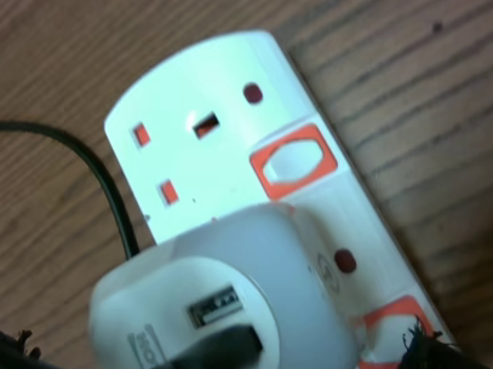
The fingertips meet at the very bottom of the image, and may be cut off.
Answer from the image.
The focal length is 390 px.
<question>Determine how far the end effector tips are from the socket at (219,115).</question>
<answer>The gap is 0.069 m.</answer>
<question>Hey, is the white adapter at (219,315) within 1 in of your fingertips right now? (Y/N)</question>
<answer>Y</answer>
